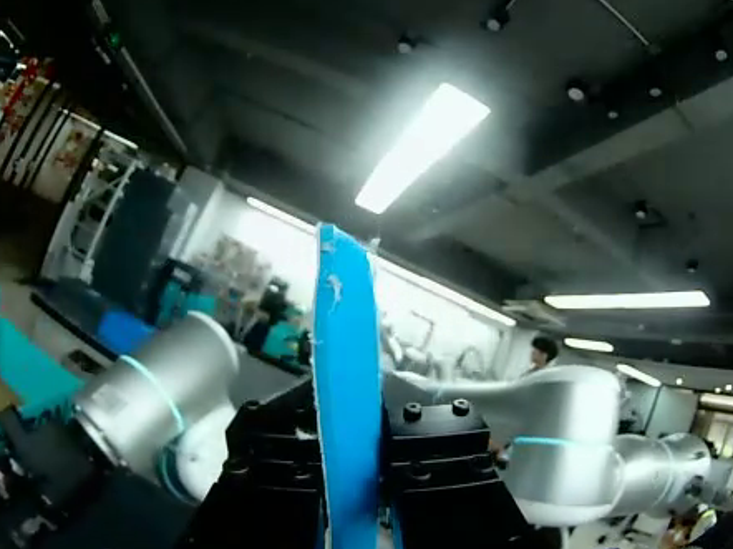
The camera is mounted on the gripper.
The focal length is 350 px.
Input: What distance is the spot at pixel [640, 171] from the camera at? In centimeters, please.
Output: Approximately 200.6 cm.
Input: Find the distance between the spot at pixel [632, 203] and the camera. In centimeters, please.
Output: Approximately 238.5 cm.
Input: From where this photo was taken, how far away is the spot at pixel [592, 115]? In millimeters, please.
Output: Its depth is about 1732 mm.
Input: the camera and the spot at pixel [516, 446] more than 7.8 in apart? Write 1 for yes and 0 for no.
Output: 1
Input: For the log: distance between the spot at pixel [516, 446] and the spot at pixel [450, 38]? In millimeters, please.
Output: I get 2219 mm.
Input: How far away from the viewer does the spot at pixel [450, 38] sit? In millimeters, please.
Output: The camera is 1777 mm from the spot at pixel [450, 38].
